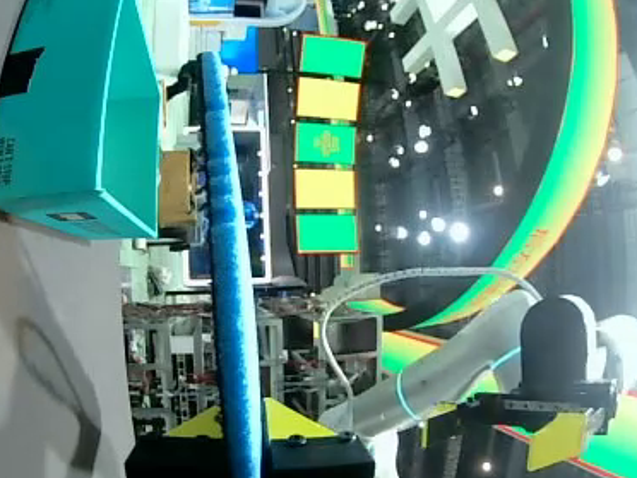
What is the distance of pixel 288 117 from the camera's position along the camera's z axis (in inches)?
279.78

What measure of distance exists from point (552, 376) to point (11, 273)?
0.555 metres

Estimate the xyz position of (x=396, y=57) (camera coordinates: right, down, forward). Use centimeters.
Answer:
(171.5, -376.7, 677.2)

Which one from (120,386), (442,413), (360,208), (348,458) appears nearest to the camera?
(348,458)

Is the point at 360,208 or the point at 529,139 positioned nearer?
the point at 529,139

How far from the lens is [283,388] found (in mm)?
2393

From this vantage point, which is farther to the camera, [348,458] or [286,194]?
[286,194]

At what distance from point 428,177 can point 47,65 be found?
21.839 ft

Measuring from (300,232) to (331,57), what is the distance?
3.679m

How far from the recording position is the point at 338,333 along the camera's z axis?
2.473 meters

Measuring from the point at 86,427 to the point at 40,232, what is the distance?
0.354 m

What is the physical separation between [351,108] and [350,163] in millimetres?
1178

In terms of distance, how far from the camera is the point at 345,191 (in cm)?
767.1

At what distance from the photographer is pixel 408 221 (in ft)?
22.716

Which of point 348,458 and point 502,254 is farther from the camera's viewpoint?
point 502,254

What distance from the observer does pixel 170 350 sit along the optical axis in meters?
2.247

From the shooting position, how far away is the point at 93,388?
544mm

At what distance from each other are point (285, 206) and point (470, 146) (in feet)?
11.993

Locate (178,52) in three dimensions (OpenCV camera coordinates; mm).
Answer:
(-2019, -2927, 4749)

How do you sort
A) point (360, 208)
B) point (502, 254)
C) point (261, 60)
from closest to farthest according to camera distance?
point (502, 254) < point (261, 60) < point (360, 208)

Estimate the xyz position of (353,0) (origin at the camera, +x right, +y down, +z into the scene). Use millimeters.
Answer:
(1049, -5751, 7391)

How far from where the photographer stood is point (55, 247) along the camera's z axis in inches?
17.39

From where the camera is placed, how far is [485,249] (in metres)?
5.179
